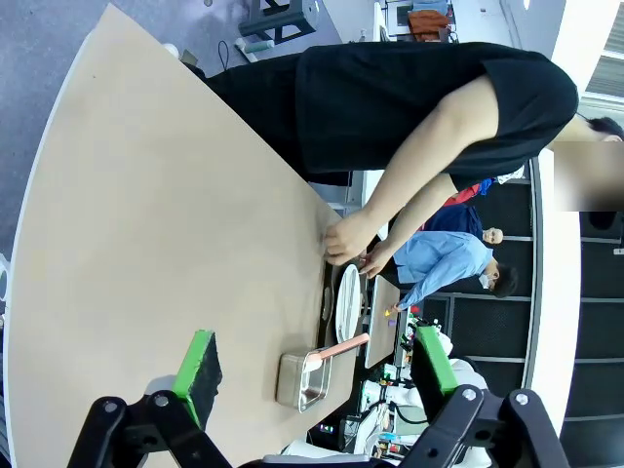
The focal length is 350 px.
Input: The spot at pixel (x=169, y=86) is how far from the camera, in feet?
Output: 1.2 ft
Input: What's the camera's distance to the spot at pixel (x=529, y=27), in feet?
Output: 9.0 ft
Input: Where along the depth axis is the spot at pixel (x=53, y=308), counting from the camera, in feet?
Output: 0.8 ft
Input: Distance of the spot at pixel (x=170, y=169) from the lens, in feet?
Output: 1.2 ft
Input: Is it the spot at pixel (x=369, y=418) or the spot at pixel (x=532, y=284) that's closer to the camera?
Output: the spot at pixel (x=369, y=418)
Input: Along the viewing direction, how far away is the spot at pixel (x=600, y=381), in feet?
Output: 10.0 ft
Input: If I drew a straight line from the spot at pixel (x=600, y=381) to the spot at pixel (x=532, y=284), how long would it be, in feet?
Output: 5.3 ft
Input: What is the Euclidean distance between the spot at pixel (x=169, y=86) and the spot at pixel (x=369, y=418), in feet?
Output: 7.8 ft
